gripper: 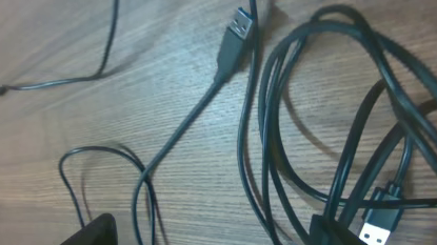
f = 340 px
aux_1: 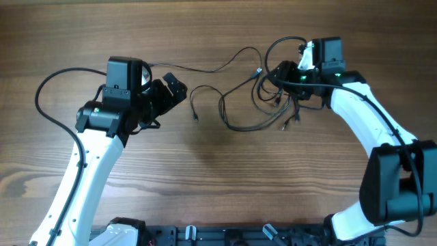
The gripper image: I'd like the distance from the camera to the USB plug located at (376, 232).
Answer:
roughly 158 mm
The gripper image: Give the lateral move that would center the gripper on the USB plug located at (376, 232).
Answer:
74 mm to the right
